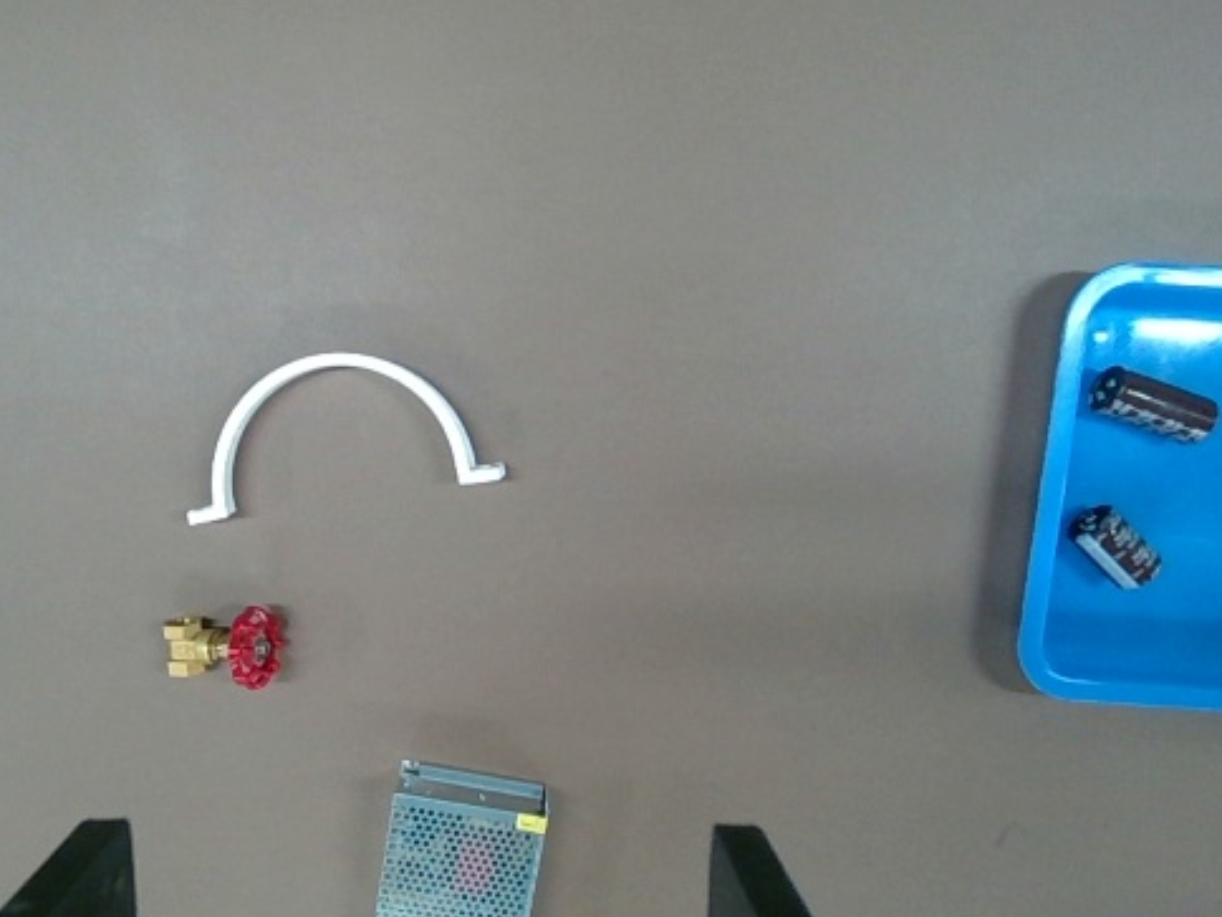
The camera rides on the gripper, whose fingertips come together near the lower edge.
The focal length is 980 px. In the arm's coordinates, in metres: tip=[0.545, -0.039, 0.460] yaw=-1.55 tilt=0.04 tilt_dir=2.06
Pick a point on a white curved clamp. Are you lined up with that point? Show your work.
White curved clamp: at (470, 473)
Going straight down, the gripper lands at: (493, 528)
Offset right in the picture ≈ -0.012 m
Offset up in the picture ≈ 0.037 m
Picture right, in the arm's axes = (cos(yaw), sin(yaw)) = (cos(-1.55), sin(-1.55)) = (0.021, -1.000)
Picture up, in the arm's axes = (-sin(yaw), cos(yaw)) = (1.000, 0.021)
Move = offset right × picture right + offset up × picture up = -0.012 × (0.021, -1.000) + 0.037 × (1.000, 0.021) = (0.037, 0.013) m
Goal = tip + move = (0.545, -0.039) + (0.037, 0.013) = (0.582, -0.026) m
Length of the move = √(0.037² + 0.013²) = 0.039 m
Lined up (within 0.02 m)? 0.039 ≥ 0.02, so no
